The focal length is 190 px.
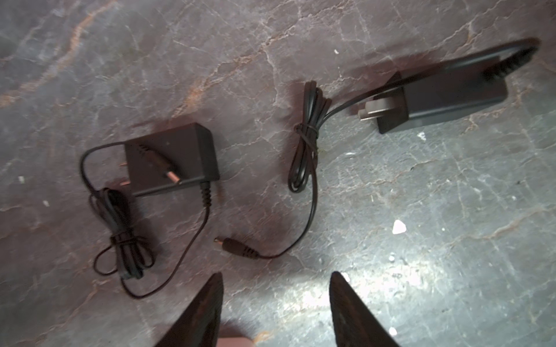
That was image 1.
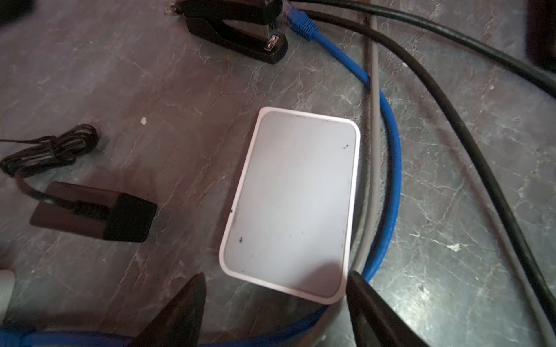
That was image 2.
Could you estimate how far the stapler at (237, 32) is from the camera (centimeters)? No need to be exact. 18
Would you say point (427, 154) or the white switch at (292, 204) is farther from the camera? point (427, 154)
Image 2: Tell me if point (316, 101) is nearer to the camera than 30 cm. Yes
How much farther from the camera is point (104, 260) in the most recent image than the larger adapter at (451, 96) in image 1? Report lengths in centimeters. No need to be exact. 3
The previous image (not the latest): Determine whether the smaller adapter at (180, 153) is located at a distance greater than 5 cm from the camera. Yes
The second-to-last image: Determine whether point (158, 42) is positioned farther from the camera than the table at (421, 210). Yes
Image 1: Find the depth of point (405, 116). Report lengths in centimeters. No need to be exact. 10
